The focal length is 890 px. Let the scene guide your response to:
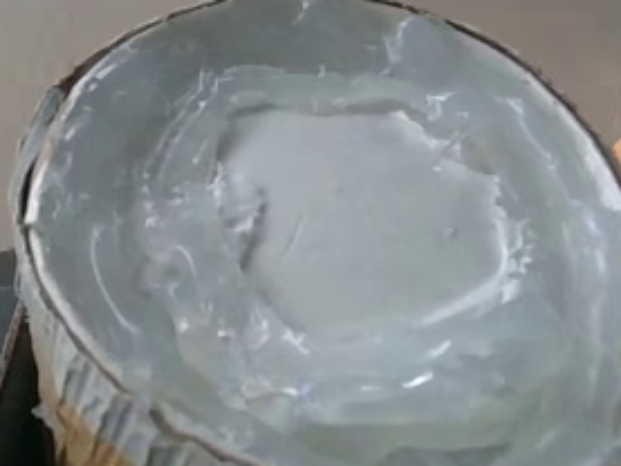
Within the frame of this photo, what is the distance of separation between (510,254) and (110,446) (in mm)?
34

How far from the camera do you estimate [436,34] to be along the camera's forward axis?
81 mm

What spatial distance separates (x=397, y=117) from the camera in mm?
78

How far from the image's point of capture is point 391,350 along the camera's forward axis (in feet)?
0.213

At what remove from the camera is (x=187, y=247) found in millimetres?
67

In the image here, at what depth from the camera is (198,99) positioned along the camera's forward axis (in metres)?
0.075

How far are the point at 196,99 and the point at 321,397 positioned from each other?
28mm

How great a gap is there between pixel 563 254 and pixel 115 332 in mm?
35

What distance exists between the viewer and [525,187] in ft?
0.245

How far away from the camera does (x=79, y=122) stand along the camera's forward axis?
0.226 ft

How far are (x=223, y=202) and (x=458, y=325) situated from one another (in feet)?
0.066

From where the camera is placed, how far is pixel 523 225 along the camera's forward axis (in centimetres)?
7.3

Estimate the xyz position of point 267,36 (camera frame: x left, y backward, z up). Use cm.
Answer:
(0.4, -7.9, 1.8)

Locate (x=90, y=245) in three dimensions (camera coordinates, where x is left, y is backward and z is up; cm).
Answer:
(1.6, -6.3, -0.1)

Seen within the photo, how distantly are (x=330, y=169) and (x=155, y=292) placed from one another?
1.9 cm

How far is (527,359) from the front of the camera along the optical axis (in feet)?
0.216

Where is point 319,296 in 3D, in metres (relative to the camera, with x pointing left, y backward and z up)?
(0.000, -0.067, -0.005)
